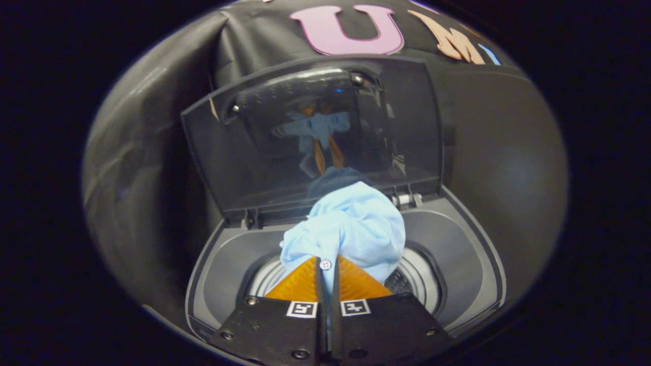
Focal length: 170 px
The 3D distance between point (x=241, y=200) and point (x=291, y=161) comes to 0.103 m.
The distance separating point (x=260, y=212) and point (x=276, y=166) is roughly 0.083 m.
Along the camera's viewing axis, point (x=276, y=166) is 0.195 m out.
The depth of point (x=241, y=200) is 0.219 m.
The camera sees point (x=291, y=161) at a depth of 0.192 m.
